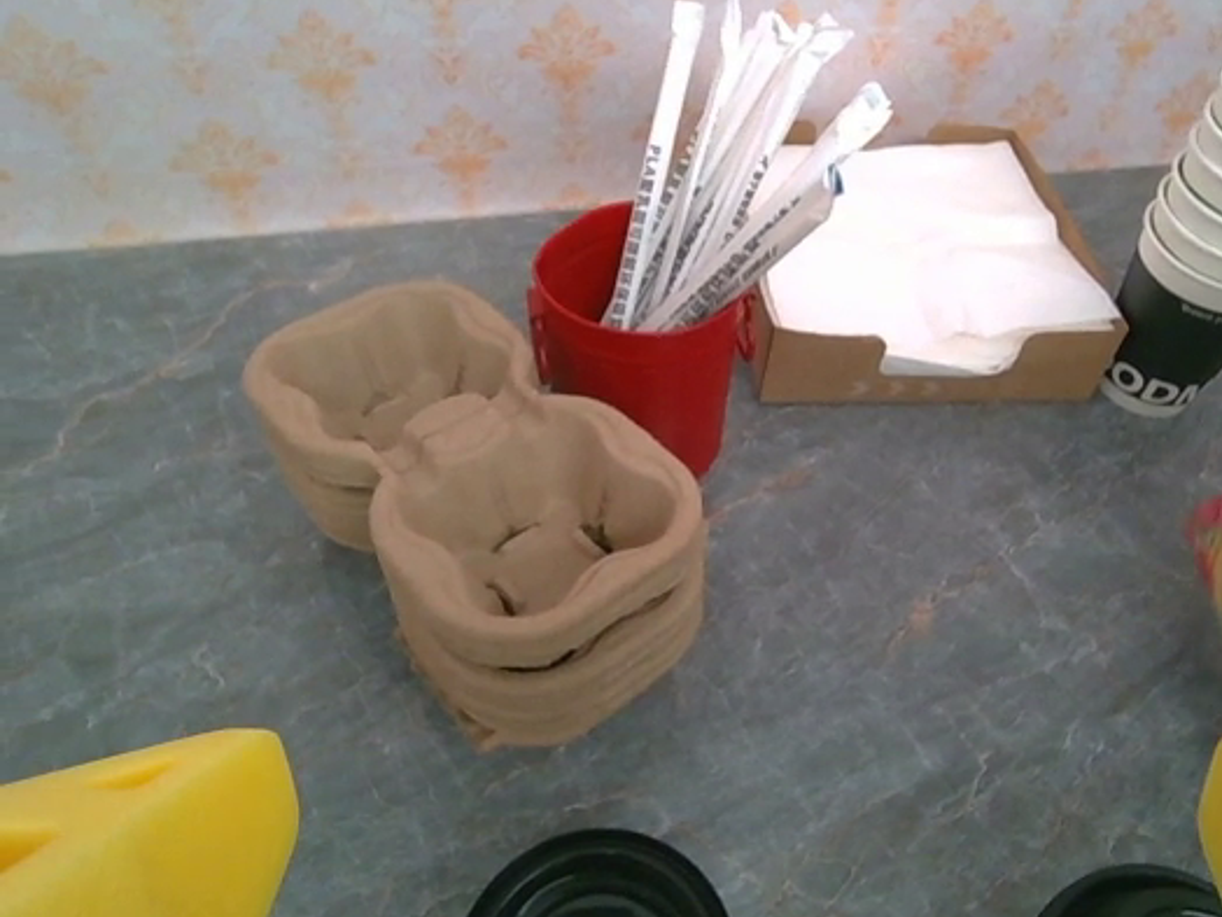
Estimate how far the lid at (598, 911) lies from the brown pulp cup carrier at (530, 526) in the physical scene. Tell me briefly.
It comes to 14 cm.

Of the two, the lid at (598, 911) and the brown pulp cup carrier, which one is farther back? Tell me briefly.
The brown pulp cup carrier is further away.

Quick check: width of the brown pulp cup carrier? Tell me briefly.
Probably around 11 cm.

